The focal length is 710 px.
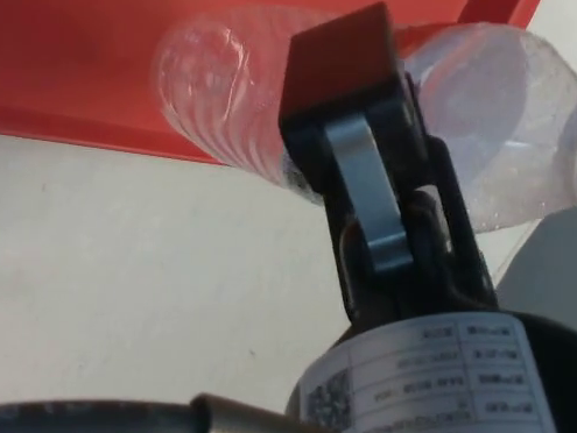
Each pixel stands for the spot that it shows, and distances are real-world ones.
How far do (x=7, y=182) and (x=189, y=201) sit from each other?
112 mm

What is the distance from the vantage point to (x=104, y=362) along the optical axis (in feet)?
1.633

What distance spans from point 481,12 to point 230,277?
0.829 ft

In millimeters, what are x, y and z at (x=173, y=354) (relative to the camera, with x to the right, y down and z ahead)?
(-86, 103, 531)

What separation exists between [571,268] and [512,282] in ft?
0.445

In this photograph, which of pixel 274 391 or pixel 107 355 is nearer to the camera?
pixel 107 355

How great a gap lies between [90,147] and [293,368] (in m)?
0.319

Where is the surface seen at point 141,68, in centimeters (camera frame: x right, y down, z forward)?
(-7.8, -7.9, 38.1)

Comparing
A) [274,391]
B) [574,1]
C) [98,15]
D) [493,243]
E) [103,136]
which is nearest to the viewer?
[98,15]

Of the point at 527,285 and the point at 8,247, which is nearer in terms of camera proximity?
the point at 8,247

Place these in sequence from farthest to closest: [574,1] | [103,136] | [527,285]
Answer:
[527,285]
[574,1]
[103,136]

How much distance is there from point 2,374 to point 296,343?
0.241 meters

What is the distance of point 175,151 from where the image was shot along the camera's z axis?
40.7 cm

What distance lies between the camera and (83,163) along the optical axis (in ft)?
1.310

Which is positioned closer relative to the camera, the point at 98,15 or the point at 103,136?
the point at 98,15

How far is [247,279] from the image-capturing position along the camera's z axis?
0.527 meters

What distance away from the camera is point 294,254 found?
53.7 cm

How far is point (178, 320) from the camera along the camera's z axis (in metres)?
0.513

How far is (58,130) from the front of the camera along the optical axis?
1.207 feet

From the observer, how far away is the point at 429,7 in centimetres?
46.2

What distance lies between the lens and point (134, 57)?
0.375 m

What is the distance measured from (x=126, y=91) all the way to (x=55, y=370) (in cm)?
20.6

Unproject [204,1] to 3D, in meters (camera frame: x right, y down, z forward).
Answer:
(-0.044, -0.113, 0.378)
